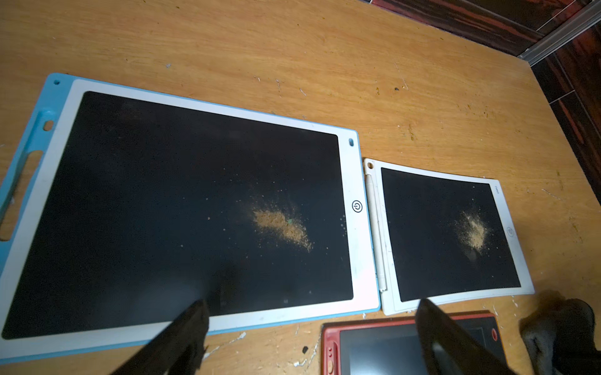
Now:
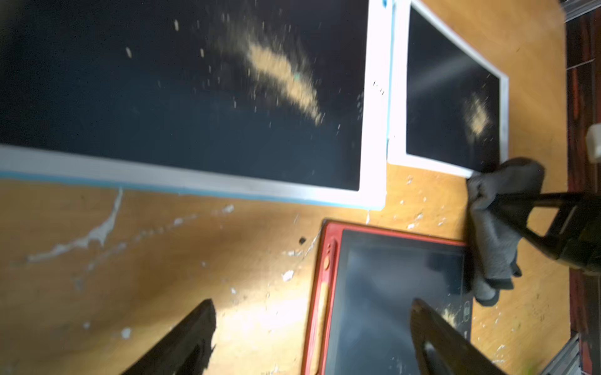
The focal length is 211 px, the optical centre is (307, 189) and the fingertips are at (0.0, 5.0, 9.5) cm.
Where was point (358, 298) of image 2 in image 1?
out of view
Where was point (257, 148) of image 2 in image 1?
[264, 285]
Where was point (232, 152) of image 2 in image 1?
[245, 293]
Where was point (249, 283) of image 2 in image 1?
out of view
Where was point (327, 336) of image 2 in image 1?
out of view
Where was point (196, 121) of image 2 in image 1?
[221, 278]
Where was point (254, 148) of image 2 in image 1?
[261, 286]
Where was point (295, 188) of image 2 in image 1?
[297, 310]
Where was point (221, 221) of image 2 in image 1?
[236, 347]
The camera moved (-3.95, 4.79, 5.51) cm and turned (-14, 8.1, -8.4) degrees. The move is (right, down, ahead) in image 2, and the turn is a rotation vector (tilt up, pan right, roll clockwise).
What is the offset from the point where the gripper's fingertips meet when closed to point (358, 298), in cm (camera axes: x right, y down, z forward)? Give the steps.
Same point in image 1: out of view, so can't triangulate
Depth by eye: about 17.0 cm
Right of the camera: about 4.1 cm
Down from the camera: about 8.3 cm
Offset = (right, down, depth) - fingertips = (4.1, 8.3, 17.0) - (0.0, 5.0, 9.5) = (4.1, 3.3, 7.5) cm
Between the fingers? no
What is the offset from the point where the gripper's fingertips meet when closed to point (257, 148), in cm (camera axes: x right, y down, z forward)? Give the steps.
Same point in image 1: (264, 285)
Lens distortion: small, but non-square pixels can throw off triangulation
Depth by eye: about 13.1 cm
Right of the camera = (x - centre x) * depth / focal length = (257 - 307) * 13.1 / 211 = -3.1 cm
Down from the camera = (y - centre y) * depth / focal length = (148 - 189) * 13.1 / 211 = -2.5 cm
Offset = (right, down, depth) - fingertips = (-3.1, -2.5, 13.1) - (0.0, 5.0, 9.5) = (-3.1, -7.5, 3.6) cm
Between the fingers? no
